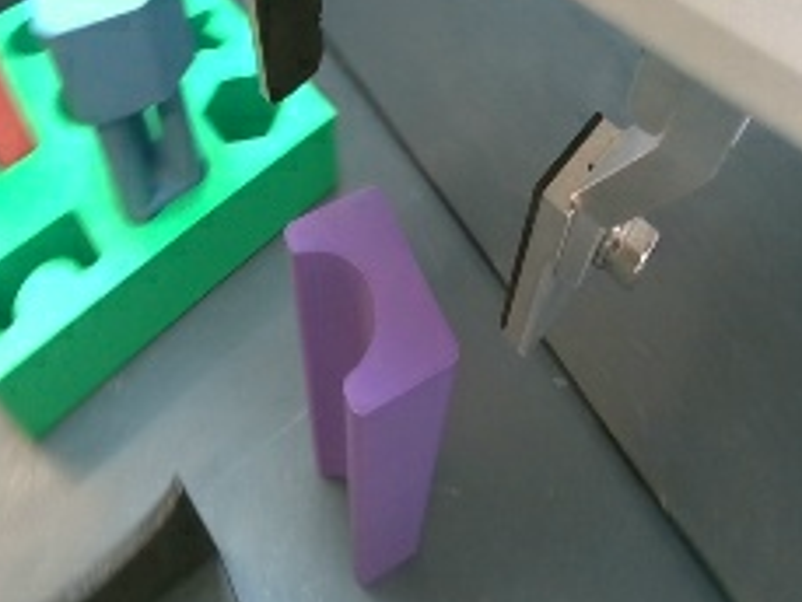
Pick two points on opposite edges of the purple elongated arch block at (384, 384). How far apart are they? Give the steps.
Physical size ≈ 15.4 cm
Edge pixels: (358, 194), (408, 558)
Size in the image = √((408 − 358)² + (558 − 194)²) = 367 px
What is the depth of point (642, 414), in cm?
29.6
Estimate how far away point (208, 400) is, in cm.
32.0
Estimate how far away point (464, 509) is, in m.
0.294
